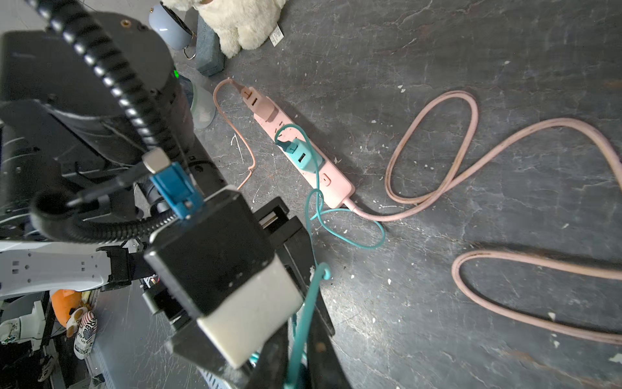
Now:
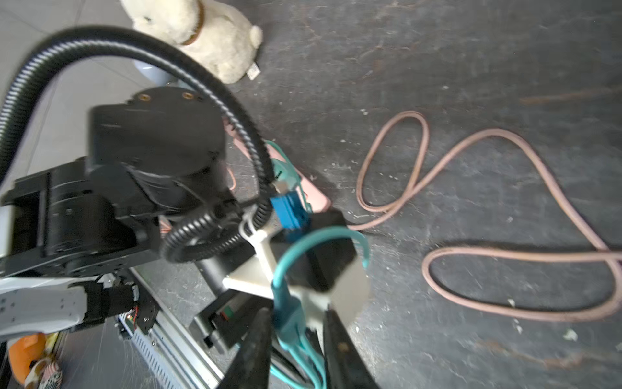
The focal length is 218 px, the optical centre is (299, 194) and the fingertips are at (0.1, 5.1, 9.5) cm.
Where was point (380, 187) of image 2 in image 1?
[412, 177]
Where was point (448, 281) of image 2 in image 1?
[480, 285]
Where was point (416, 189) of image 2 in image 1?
[455, 182]
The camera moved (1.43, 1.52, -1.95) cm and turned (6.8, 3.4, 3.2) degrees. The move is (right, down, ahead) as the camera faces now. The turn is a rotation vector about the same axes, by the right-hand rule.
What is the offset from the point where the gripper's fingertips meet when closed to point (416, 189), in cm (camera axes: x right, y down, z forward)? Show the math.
In image 1: (455, 182)
Lens distortion: small
With the camera's turn undone = (455, 182) rotated by (-6.8, -3.4, -3.2) degrees = (436, 200)
Disparity in x = 436 − 416 = 20 px
Pixels from centre = 436 − 299 = 137 px
Depth = (focal length × move right − pixels from centre × move ahead) ÷ disparity = (218 × 1.43 − 137 × (-1.95)) ÷ 20 = (311.74 − (-267.15)) ÷ 20 = 578.89 ÷ 20 = 28.9 cm
Right of the camera = (x − centre x) × depth ÷ focal length = (416 − 299) × 28.9 ÷ 218 = 15.5 cm
Down from the camera = (y − centre y) × depth ÷ focal length = (189 − 194) × 28.9 ÷ 218 = -0.7 cm
From the fingertips = (right, down, depth) − fingertips = (15.5, -0.7, 28.9) − (0.1, 5.1, 9.5) = (15.4, -5.8, 19.4) cm
Between the fingers? no
